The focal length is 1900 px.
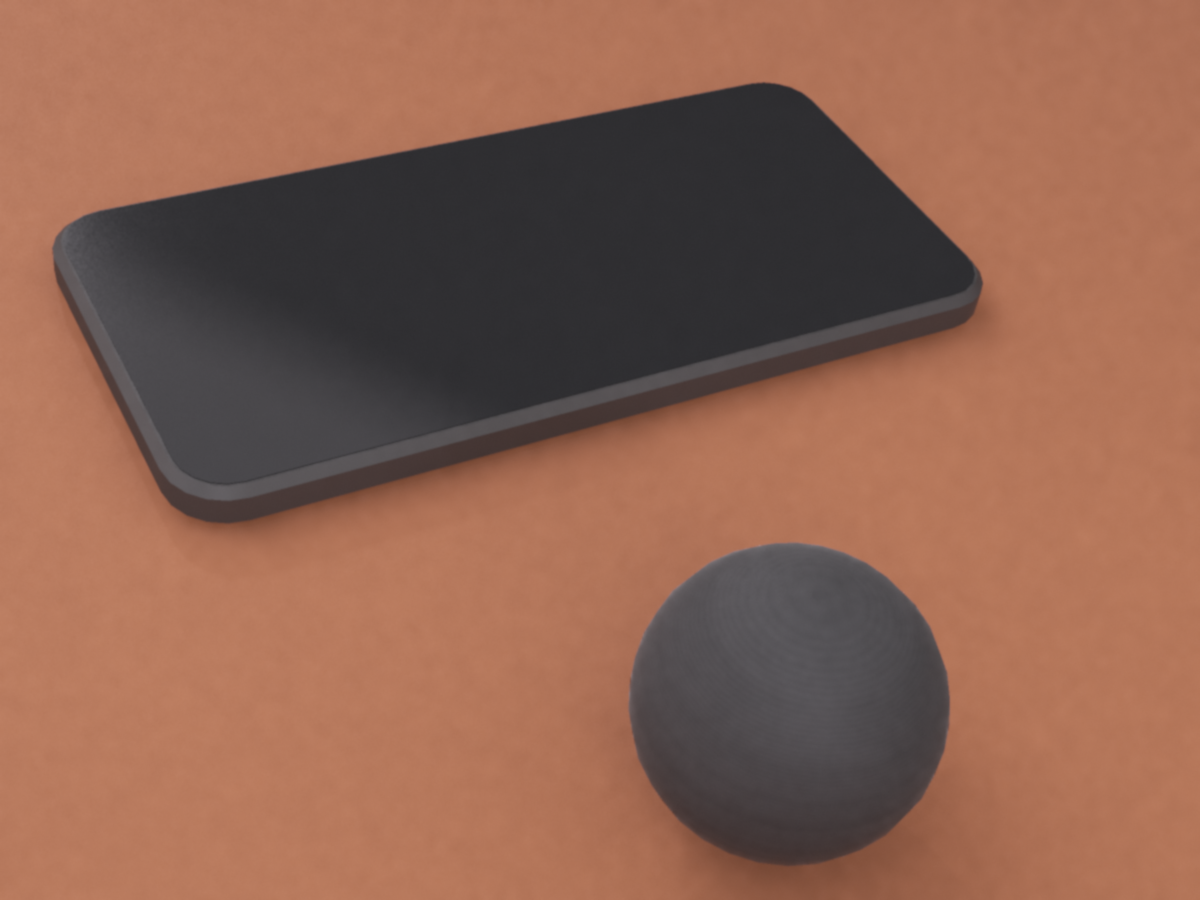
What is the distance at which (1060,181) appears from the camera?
394 millimetres

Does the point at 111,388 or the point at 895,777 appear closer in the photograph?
the point at 895,777

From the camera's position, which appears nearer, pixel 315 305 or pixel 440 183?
pixel 315 305

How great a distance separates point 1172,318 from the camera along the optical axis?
14.34 inches

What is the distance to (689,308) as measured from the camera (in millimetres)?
335

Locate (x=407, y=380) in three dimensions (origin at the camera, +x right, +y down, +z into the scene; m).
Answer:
(-0.032, -0.011, 0.312)

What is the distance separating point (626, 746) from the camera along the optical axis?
0.896ft

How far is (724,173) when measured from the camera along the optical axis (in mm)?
366

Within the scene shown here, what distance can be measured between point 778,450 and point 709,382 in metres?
0.017

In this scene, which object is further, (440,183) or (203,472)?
(440,183)

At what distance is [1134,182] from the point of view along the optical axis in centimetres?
39.7

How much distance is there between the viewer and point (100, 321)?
12.34 inches

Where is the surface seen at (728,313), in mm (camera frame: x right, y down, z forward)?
(23, -24, 335)

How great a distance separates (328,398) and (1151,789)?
0.461 ft

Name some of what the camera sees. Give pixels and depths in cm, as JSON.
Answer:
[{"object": "phone", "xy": [494, 293], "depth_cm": 33.1}]

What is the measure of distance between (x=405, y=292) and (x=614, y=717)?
0.091 metres

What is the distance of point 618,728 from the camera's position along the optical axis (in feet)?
0.904

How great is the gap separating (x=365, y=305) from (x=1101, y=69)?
0.641 ft
